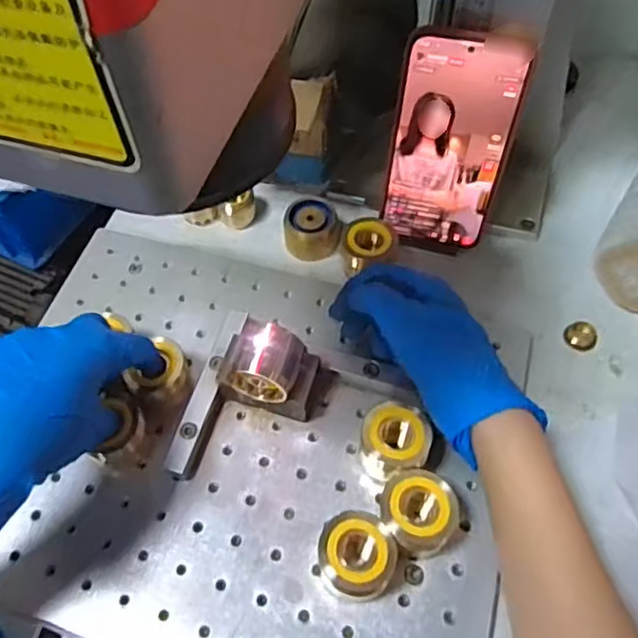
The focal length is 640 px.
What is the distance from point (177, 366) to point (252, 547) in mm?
119

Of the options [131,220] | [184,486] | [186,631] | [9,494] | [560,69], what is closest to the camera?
[9,494]

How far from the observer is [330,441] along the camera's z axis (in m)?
0.420

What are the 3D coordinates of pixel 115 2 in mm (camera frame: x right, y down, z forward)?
(-37, -57, 110)

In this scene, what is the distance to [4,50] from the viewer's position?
4.85 inches

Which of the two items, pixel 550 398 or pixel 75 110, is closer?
pixel 75 110

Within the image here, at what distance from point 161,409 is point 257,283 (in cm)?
11.9

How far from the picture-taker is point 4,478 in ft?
0.913

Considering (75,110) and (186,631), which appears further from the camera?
(186,631)

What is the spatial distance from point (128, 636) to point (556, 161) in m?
0.472

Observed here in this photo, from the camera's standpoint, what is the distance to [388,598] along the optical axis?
1.233 feet

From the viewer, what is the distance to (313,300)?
478mm

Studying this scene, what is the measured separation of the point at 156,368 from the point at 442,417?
0.176 metres

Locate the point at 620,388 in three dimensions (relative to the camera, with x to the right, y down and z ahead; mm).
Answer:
(195, 44, 443)

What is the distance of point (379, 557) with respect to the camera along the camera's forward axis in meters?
0.353

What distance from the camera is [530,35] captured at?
1.252ft

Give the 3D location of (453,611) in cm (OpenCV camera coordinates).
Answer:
(7.2, 15.9, 37.3)

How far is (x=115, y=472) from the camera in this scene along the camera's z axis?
40.9cm

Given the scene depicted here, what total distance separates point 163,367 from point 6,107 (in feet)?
0.936

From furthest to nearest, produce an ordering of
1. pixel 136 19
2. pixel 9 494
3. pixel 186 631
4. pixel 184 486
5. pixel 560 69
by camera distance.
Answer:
pixel 560 69
pixel 184 486
pixel 186 631
pixel 9 494
pixel 136 19

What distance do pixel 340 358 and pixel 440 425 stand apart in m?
0.098

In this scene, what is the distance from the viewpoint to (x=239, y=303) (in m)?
0.478

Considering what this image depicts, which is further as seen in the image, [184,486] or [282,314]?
[282,314]
